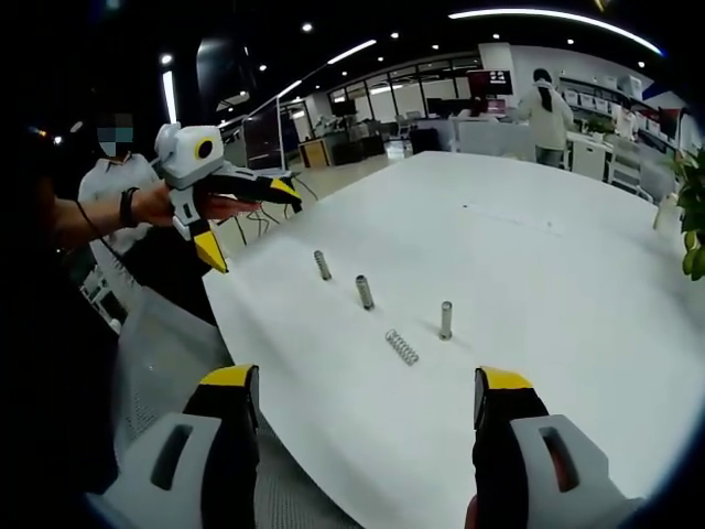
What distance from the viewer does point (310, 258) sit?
0.495 metres

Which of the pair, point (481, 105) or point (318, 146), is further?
point (318, 146)

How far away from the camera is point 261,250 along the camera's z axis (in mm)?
594

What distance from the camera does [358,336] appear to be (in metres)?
0.304

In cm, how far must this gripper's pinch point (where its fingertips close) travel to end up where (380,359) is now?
15.1

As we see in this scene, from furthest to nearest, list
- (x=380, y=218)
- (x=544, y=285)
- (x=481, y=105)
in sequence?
(x=481, y=105) → (x=380, y=218) → (x=544, y=285)

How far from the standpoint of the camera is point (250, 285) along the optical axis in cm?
46.6

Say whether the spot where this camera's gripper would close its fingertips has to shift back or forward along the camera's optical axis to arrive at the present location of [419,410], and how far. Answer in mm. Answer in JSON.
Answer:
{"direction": "forward", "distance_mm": 80}

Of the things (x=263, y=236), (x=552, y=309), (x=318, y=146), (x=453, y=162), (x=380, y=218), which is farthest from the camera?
(x=318, y=146)

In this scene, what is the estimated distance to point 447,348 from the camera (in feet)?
0.839

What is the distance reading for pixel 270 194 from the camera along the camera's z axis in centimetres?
26.9

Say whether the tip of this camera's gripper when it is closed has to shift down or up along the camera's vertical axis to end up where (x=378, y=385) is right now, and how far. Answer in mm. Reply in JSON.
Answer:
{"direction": "down", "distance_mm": 70}

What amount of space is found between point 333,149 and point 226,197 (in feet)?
17.156

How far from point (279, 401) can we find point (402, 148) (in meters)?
5.840

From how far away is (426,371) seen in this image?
24.0 cm

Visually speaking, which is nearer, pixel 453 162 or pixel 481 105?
pixel 453 162

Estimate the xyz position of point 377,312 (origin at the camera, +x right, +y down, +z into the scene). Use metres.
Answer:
(0.022, 0.062, 0.332)

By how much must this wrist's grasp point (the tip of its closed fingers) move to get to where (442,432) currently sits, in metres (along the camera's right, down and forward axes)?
(0.075, 0.099, 0.054)

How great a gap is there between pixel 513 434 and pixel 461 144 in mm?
1352

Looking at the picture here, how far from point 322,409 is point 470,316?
220mm

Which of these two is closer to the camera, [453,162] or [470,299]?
[470,299]

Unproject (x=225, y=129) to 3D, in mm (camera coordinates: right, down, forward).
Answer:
(-3710, -3804, 4699)

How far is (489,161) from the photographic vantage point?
0.815 metres

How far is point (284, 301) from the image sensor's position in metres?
0.400

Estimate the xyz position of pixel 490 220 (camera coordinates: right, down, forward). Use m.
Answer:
(0.283, -0.106, 0.450)

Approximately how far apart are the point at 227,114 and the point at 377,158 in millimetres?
4346

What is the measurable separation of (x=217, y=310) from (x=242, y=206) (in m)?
0.273
